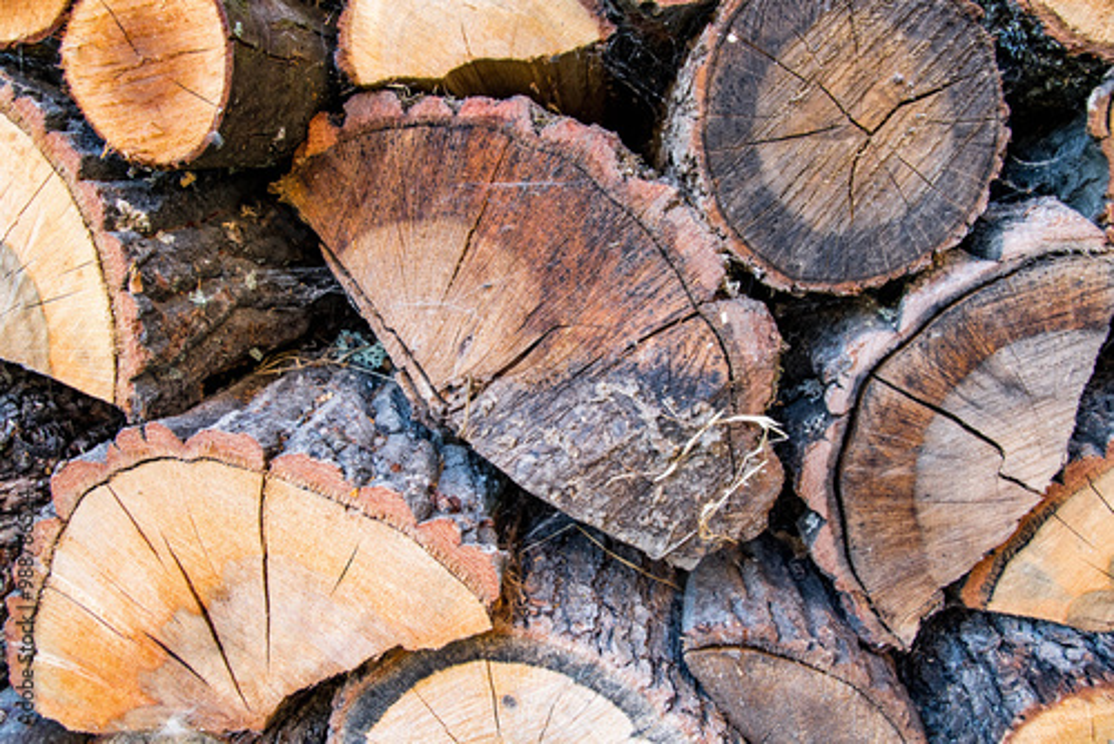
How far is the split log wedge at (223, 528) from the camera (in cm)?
71.4
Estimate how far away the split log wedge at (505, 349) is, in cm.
69.1
